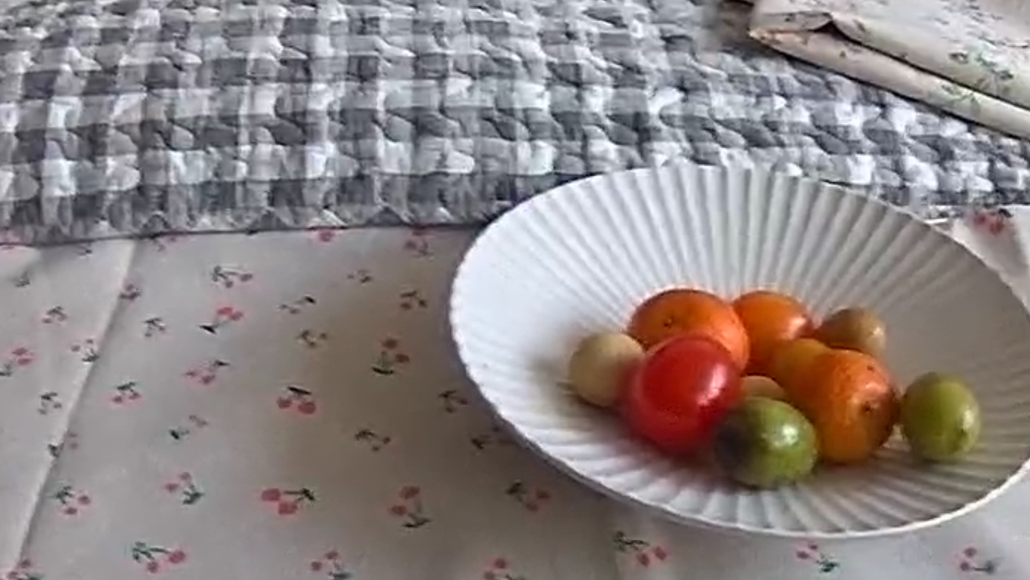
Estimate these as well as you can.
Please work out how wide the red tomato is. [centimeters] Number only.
3.0
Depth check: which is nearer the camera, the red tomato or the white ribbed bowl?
red tomato
